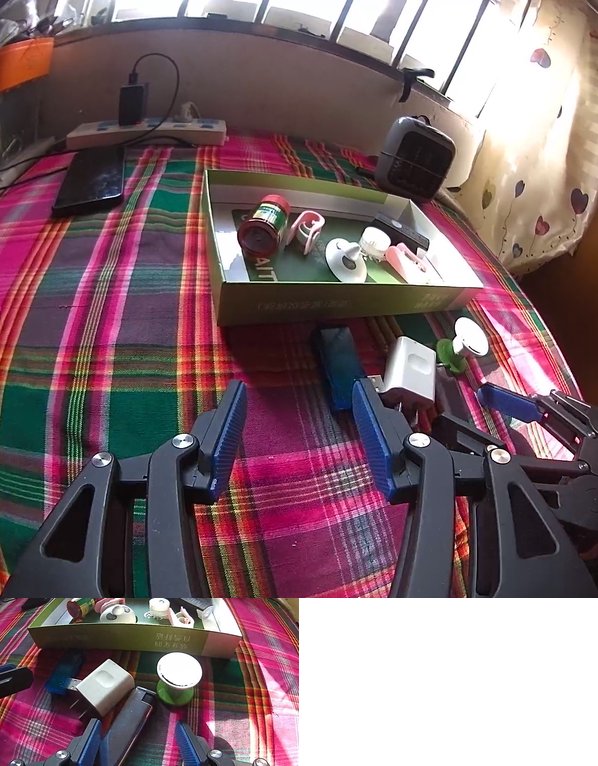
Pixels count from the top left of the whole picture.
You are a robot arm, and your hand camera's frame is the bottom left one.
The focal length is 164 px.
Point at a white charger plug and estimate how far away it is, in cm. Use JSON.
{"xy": [105, 687], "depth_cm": 12.5}
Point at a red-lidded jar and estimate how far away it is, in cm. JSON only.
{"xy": [84, 605], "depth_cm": 19.8}
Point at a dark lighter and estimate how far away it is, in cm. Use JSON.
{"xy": [129, 731], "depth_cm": 11.2}
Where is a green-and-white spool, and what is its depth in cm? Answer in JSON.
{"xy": [178, 678], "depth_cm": 11.3}
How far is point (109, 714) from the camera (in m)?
0.132
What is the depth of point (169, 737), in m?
0.119
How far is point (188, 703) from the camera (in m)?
0.134
